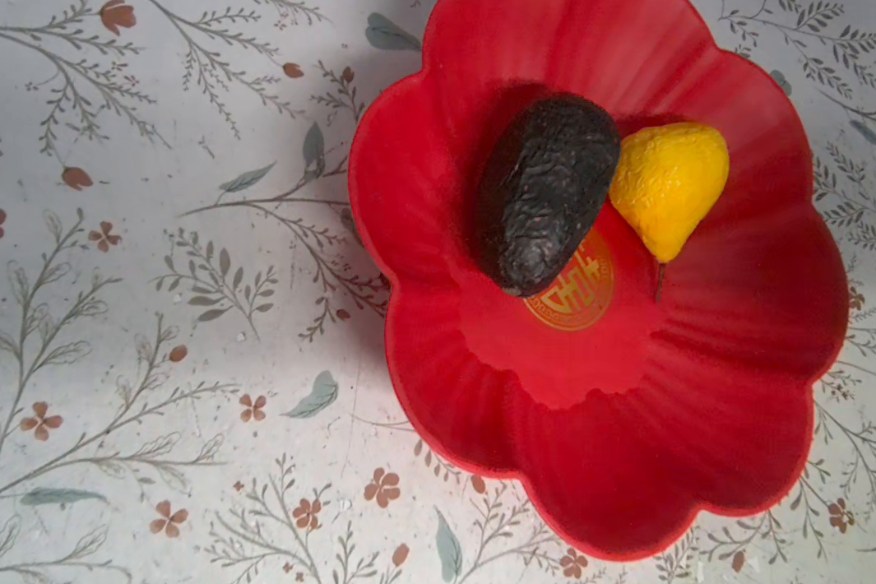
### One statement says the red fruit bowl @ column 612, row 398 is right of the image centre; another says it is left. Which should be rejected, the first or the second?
the second

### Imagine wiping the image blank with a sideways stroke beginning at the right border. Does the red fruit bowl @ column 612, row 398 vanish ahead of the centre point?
yes

